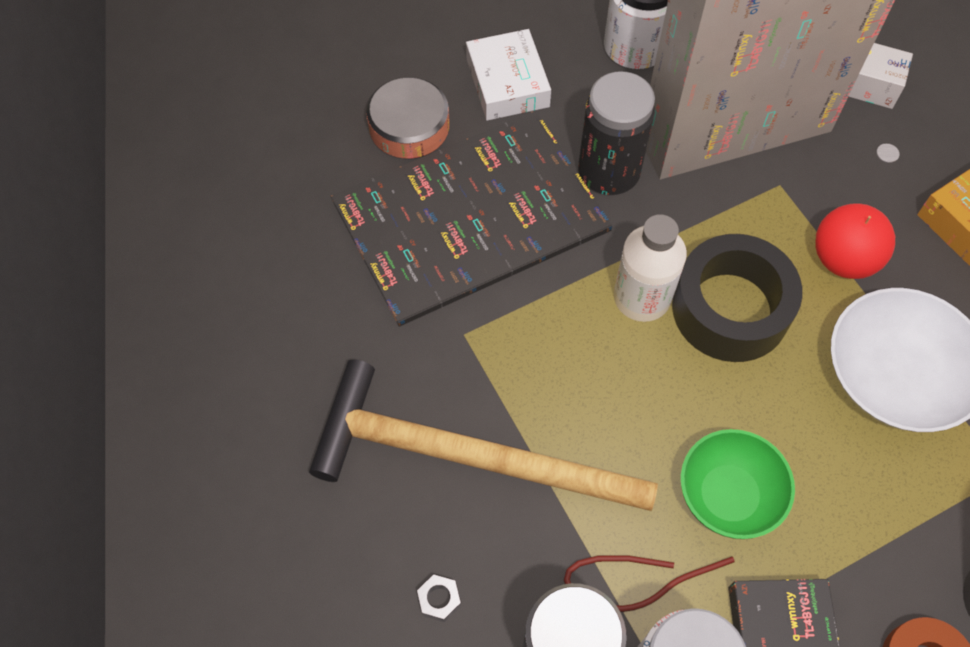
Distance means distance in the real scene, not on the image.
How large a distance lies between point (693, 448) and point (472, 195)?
34.0 cm

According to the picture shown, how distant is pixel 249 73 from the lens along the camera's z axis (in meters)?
1.130

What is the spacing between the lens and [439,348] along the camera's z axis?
0.981 metres

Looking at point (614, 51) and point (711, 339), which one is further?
point (614, 51)

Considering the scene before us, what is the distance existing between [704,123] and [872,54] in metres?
0.235

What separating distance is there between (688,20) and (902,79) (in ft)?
1.064

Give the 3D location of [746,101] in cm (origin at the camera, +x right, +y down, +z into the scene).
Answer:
(25.0, -21.2, 98.9)

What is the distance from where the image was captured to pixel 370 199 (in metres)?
1.044

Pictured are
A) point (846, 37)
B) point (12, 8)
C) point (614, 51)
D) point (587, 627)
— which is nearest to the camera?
point (587, 627)

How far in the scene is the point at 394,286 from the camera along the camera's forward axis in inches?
39.34

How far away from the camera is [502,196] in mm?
1045

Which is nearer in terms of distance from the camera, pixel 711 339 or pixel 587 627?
pixel 587 627

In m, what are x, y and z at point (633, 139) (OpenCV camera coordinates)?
(0.139, -0.173, 0.970)

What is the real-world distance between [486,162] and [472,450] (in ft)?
1.045

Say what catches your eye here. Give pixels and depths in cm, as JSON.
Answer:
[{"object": "box", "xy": [508, 74], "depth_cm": 109.1}]

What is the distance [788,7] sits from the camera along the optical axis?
88.0 centimetres

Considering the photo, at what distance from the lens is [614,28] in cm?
109.1

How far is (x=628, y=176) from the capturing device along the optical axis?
3.373ft
